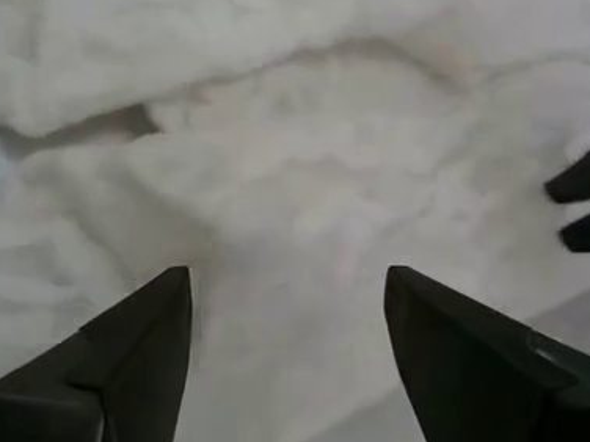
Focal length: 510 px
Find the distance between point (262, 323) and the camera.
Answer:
17.4cm
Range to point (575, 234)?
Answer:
19.1cm
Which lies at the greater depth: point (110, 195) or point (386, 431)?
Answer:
point (386, 431)
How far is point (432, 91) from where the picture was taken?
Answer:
24.5cm
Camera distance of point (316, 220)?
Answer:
19.1cm
